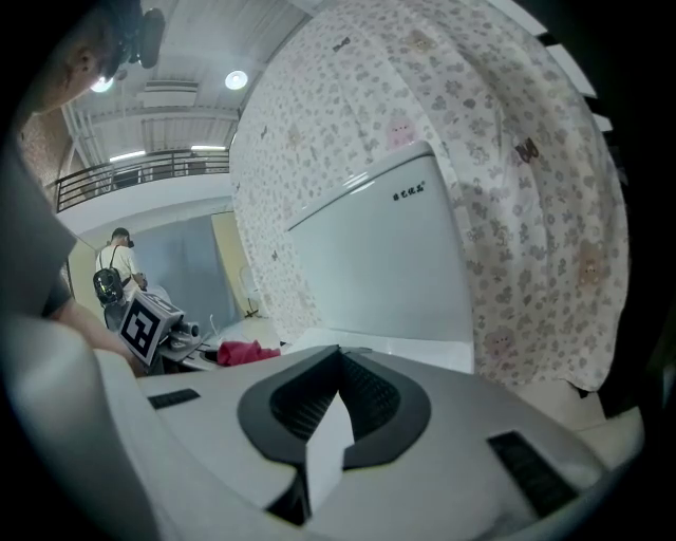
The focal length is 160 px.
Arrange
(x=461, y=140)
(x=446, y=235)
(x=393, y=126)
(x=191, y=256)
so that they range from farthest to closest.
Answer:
(x=191, y=256) > (x=393, y=126) > (x=461, y=140) > (x=446, y=235)

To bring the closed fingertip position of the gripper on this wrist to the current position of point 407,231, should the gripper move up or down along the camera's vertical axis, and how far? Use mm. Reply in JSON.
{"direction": "up", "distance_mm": 108}

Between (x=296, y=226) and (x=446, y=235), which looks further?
(x=296, y=226)

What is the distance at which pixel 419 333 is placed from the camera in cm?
26.4

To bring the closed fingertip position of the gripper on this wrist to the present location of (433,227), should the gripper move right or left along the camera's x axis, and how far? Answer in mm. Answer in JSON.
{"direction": "right", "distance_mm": 140}

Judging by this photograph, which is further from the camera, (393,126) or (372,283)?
(393,126)

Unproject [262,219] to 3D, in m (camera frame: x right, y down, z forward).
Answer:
(-0.500, -0.323, 0.962)

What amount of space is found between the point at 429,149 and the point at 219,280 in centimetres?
267.9

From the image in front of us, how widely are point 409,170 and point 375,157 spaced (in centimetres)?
30.2

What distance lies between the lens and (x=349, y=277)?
321 mm

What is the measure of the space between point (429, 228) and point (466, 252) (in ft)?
0.814

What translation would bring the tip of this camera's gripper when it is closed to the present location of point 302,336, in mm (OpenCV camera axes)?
(-84, 118, 271)

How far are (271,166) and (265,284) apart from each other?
0.885m

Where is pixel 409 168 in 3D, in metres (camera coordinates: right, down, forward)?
(0.098, -0.140, 0.191)

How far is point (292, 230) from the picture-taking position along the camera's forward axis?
15.37 inches

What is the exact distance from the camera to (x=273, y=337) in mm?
1459

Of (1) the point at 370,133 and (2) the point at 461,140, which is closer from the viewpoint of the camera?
(2) the point at 461,140

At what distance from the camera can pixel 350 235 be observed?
11.29 inches

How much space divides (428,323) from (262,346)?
1.530 metres

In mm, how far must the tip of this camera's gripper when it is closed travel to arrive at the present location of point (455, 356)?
182

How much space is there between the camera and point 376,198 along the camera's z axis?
234 mm

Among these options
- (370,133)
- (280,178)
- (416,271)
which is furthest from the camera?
(280,178)

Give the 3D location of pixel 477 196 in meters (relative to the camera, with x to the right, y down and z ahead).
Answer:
(0.336, -0.175, 0.293)

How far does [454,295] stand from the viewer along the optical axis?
0.692 ft

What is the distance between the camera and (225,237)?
2153 millimetres

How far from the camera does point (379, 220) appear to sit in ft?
0.800

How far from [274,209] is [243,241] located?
630 millimetres
